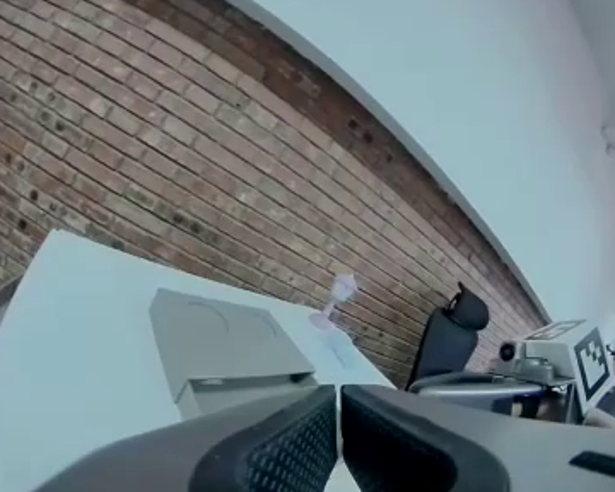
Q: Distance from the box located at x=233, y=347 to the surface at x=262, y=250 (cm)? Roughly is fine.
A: Estimated: 54 cm.
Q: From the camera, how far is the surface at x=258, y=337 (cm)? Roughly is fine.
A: I'd estimate 42 cm.
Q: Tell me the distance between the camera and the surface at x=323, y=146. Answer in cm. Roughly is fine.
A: It's 84 cm away.
